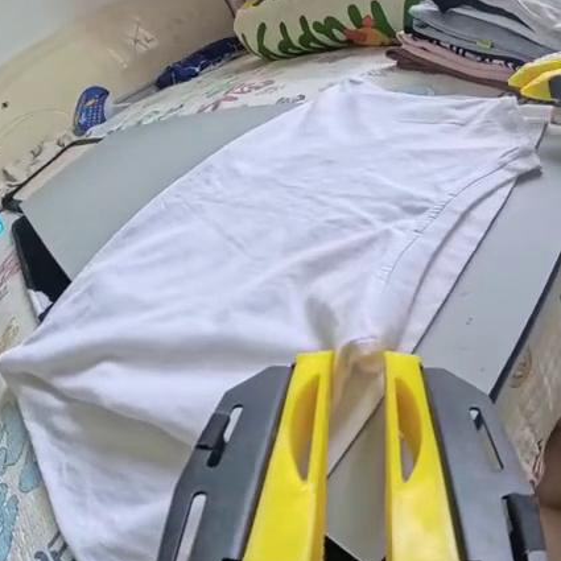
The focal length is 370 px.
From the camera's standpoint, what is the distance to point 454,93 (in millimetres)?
1007

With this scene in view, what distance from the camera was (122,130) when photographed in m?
2.53

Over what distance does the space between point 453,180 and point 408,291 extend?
282 mm

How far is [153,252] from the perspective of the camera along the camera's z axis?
744mm

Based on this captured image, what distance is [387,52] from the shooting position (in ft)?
4.55

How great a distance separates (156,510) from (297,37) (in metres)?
2.71

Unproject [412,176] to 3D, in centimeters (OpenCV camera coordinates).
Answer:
(22.5, -19.0, 62.2)

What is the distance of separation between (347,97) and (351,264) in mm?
774

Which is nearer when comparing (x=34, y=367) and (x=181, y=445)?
(x=181, y=445)

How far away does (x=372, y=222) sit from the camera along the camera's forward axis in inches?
21.61

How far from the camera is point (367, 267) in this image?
0.48m

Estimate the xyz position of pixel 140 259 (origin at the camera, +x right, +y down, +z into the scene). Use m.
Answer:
(-0.285, -0.049, 0.746)

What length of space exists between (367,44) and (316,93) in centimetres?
106.9

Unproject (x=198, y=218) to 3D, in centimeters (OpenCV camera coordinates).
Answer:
(-17.1, -13.0, 77.7)

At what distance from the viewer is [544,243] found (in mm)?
422

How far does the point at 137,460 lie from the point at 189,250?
39.7 centimetres

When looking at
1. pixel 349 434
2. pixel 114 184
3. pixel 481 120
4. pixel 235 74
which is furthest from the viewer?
pixel 235 74

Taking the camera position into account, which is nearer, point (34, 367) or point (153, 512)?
point (153, 512)

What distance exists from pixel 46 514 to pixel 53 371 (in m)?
0.23

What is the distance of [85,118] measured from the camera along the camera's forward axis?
3.59m

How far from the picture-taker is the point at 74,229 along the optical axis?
3.704 ft

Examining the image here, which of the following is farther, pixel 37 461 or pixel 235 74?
pixel 235 74

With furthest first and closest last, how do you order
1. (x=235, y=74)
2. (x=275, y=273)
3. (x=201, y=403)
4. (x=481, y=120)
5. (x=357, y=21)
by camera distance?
(x=235, y=74), (x=357, y=21), (x=481, y=120), (x=275, y=273), (x=201, y=403)
